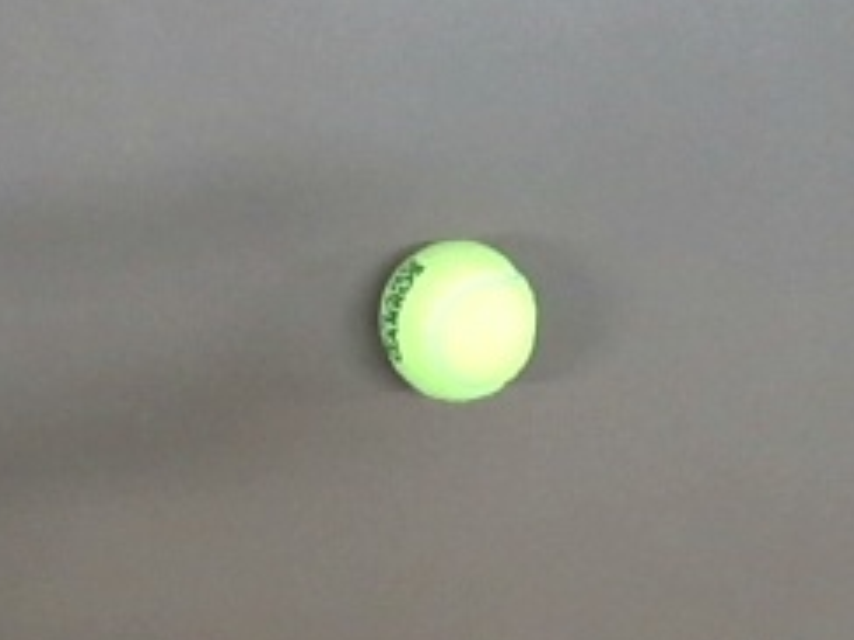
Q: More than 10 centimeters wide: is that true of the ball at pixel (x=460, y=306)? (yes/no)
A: No.
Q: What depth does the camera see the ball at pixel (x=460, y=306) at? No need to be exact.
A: Close to 55 centimeters.
